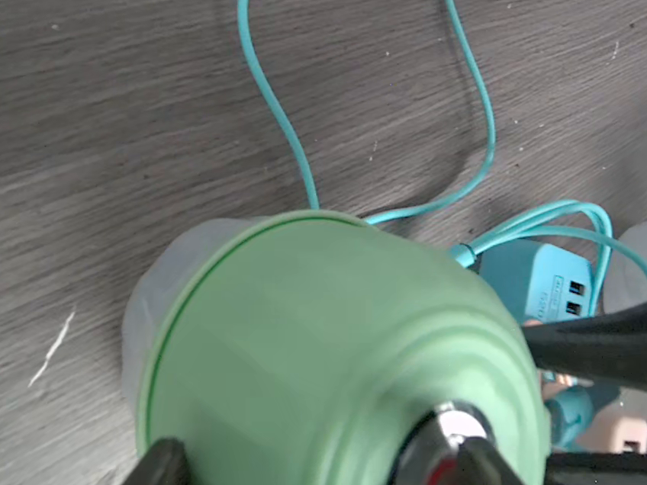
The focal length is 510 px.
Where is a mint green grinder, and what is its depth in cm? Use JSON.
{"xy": [322, 353], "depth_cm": 8.5}
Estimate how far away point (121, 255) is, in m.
0.168
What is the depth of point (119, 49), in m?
0.168
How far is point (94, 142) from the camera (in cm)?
16.4
